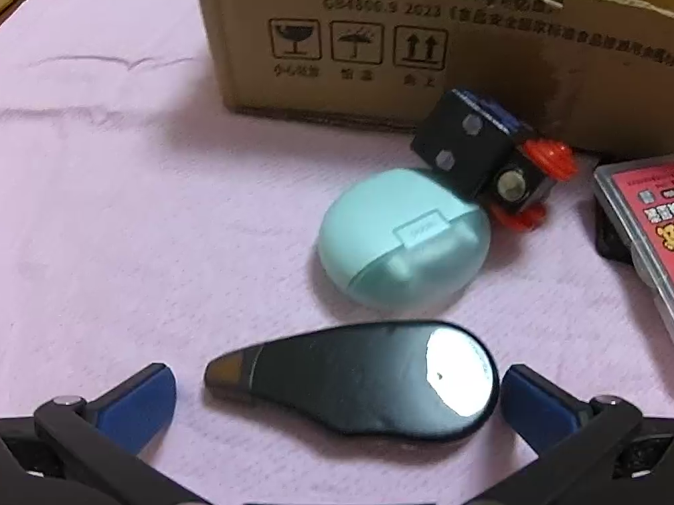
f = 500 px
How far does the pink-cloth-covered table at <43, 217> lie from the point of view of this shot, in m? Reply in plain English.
0.187 metres or so.
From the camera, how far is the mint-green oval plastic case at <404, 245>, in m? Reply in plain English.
About 0.153 metres from the camera.
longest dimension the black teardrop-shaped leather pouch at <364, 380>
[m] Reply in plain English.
It's 0.087 metres long.
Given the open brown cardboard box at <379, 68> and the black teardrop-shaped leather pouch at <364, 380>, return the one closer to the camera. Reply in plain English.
The black teardrop-shaped leather pouch is nearer.
